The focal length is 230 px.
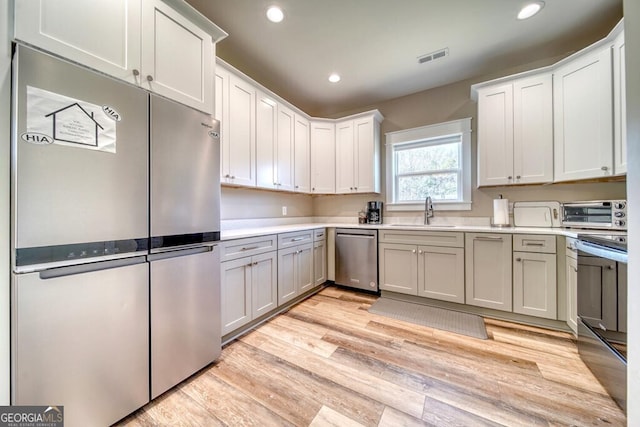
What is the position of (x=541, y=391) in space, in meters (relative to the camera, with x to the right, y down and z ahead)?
(1.34, 1.08, 1.40)

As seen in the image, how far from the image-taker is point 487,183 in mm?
2635

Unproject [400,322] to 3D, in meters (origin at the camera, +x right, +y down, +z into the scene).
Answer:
(0.80, 1.08, 2.29)

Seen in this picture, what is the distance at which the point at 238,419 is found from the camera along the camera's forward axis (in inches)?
48.2

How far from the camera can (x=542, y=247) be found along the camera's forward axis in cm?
214

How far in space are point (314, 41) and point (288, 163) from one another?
4.44 feet

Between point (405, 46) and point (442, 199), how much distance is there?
1909mm

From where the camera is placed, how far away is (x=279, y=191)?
320 centimetres

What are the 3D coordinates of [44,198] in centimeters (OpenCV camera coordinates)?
(-116, -6, 97)

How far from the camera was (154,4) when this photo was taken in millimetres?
1383

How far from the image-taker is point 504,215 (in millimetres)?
2611

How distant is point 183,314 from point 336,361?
3.62 feet

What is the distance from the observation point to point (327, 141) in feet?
11.8

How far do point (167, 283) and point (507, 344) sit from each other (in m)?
2.60

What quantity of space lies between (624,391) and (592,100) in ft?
7.39

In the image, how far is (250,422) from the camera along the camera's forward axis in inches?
47.5

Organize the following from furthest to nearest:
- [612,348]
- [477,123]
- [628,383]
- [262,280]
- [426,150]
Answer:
[426,150]
[477,123]
[262,280]
[612,348]
[628,383]

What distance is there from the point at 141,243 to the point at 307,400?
1.30 metres

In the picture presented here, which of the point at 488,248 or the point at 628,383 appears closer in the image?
the point at 628,383

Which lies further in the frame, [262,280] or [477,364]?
[262,280]

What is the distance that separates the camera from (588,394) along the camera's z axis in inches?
53.9

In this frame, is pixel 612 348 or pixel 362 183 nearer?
pixel 612 348

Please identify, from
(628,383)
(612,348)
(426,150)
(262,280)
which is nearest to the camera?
(628,383)
